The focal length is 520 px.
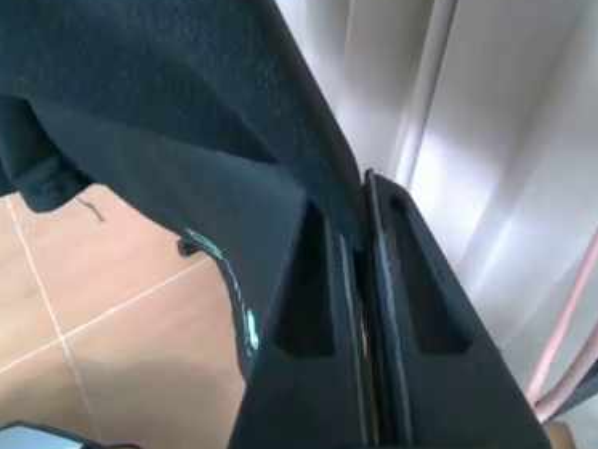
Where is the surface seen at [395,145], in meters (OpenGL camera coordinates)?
(0.194, 0.161, -1.040)

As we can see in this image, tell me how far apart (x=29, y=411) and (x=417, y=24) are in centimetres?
112.1

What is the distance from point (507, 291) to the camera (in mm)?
993

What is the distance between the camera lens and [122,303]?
1.281 meters

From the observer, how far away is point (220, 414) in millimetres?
1142

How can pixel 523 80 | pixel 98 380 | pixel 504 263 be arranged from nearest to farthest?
1. pixel 523 80
2. pixel 504 263
3. pixel 98 380

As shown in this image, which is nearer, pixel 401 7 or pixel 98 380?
pixel 401 7

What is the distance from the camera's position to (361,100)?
1.054 meters

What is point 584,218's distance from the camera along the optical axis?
0.764 m

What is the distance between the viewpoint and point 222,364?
1.201 meters

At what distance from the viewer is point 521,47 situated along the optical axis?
69.2 cm

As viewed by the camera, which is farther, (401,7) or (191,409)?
(191,409)

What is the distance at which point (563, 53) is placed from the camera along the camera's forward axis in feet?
2.114

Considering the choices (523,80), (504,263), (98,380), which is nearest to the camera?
(523,80)

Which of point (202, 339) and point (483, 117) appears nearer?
point (483, 117)

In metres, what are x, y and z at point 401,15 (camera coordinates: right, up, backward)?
(0.173, 0.354, -0.857)

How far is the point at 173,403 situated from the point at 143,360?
12.9 cm

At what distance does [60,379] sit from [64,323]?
135mm

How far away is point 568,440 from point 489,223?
544 mm

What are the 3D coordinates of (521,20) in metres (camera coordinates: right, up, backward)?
(0.294, 0.270, -0.662)

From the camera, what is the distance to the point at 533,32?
2.192 ft

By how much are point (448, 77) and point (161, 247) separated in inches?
34.66

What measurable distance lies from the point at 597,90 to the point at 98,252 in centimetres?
118.4
